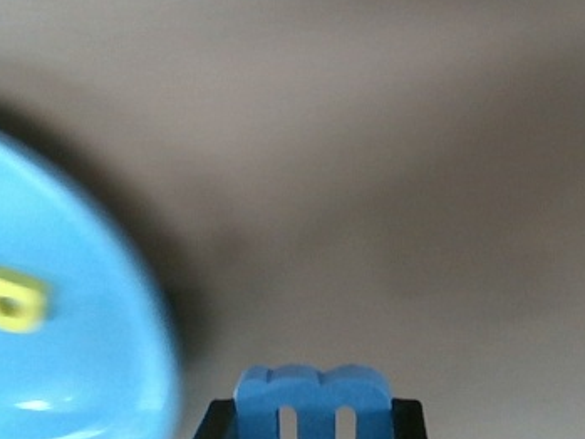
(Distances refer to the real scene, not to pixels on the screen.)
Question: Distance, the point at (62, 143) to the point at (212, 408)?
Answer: 4.7 inches

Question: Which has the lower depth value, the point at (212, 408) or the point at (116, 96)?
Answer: the point at (212, 408)

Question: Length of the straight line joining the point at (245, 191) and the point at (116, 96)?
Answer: 2.1 inches

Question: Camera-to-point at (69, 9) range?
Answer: 8.1 inches

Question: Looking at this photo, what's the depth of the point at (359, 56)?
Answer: 7.7 inches

